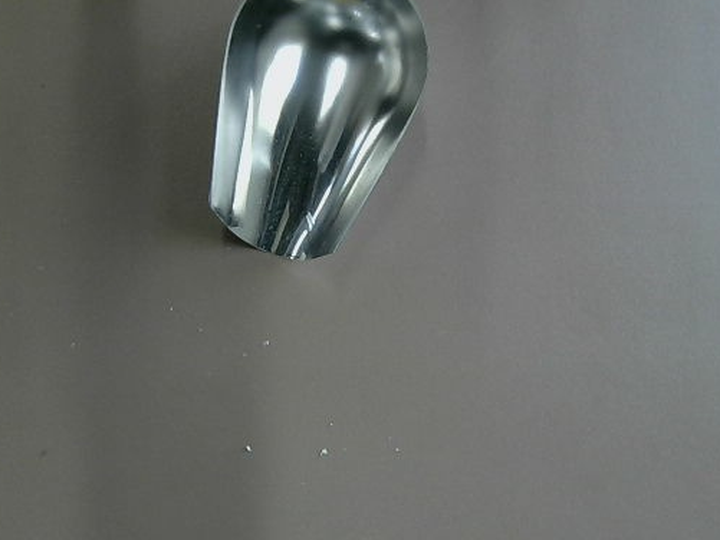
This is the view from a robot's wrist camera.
Between the metal scoop at pixel (312, 125) and the surface at (558, 203), how far is it in cm?
Best guess: 13.6 cm.
distance the surface at (661, 0) and the surface at (216, 387)
Use cm.
It comes to 31.5 cm.
How far back from the lens is the metal scoop at pixel (312, 125) in cm?
It's 32.8 cm away.
Report the depth value at the surface at (661, 0). Use cm.
Maybe 35.2 cm.
Measure the surface at (163, 332) to the surface at (368, 109), straight line. Use cm.
Roughly 15.7 cm in a straight line.
From this vantage point, how far off is the surface at (558, 203) in cm?
Roughly 35.0 cm.
Could you tell me how far apart the surface at (482, 504) and the surface at (71, 75) really are in cm?
Close to 31.4 cm.
